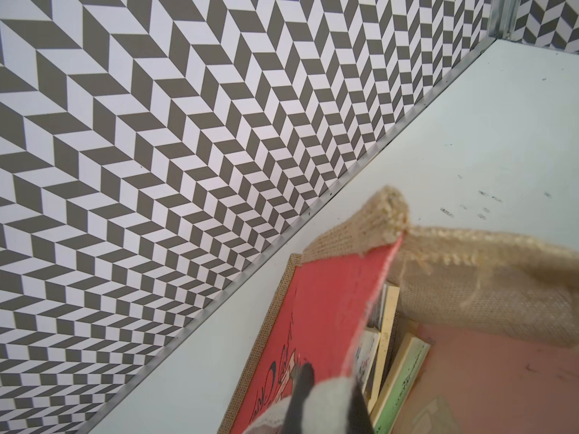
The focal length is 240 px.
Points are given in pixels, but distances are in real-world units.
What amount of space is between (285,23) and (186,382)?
504 mm

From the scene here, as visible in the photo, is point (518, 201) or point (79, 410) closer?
point (518, 201)

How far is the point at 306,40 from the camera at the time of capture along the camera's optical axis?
29.9 centimetres

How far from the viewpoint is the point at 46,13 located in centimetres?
19.8

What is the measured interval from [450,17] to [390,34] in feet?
0.46

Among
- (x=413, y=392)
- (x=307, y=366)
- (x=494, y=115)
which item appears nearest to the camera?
(x=307, y=366)

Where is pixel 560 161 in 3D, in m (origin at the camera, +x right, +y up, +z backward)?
(0.362, 0.071, -0.299)

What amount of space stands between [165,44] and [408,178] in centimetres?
35.9

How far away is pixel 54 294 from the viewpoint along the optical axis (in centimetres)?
30.9

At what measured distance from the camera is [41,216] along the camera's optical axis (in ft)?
0.86

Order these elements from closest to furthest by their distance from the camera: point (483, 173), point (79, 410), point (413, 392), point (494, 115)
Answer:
point (413, 392)
point (483, 173)
point (494, 115)
point (79, 410)

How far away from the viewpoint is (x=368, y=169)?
0.44 meters

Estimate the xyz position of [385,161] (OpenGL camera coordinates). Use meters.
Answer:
(0.178, 0.093, -0.435)

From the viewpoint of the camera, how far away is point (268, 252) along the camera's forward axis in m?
0.46

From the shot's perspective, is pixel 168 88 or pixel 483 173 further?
pixel 483 173

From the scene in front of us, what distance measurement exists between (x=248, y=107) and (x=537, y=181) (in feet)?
1.27

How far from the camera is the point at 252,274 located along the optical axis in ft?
1.49

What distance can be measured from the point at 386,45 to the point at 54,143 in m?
0.41

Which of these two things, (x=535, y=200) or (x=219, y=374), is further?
(x=219, y=374)

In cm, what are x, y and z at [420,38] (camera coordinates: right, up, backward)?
(21.2, 26.9, -38.8)

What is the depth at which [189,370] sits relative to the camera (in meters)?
0.41

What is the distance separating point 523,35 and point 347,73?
15.97 inches

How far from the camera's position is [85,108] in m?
0.23
